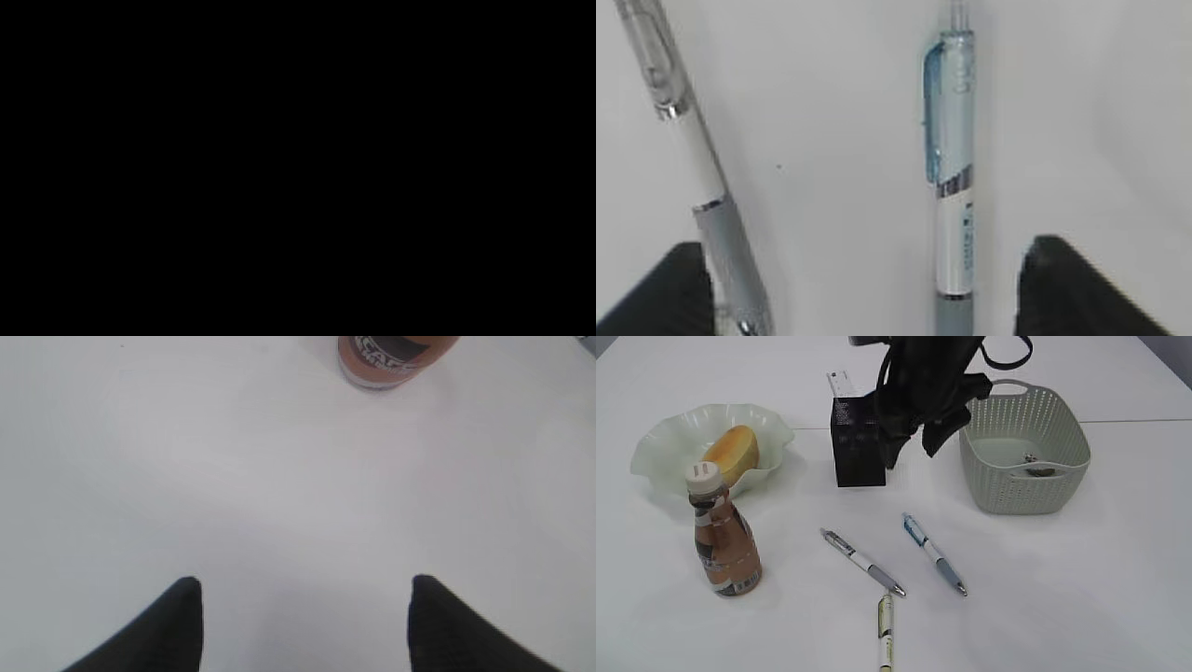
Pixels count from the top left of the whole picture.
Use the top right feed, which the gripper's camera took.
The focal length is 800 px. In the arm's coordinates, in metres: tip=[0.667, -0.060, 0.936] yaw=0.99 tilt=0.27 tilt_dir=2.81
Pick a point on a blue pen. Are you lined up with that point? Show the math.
Blue pen: at (952, 274)
Going straight down, the gripper lands at: (883, 98)
Offset right in the picture ~ 0.022 m
Offset up in the picture ~ -0.054 m
Picture right, in the arm's axes = (cos(yaw), sin(yaw)) = (cos(0.99), sin(0.99)) = (0.549, 0.836)
Picture up, in the arm's axes = (-sin(yaw), cos(yaw)) = (-0.836, 0.549)
Move = offset right * picture right + offset up * picture up = 0.022 * (0.549, 0.836) + (-0.054) * (-0.836, 0.549) = (0.057, -0.011) m
Goal = tip + move = (0.667, -0.060) + (0.057, -0.011) = (0.724, -0.071) m
Length of the move = sqrt(0.057**2 + (-0.011)**2) = 0.058 m
Lined up (within 0.02 m)? 0.058 >= 0.02, so no
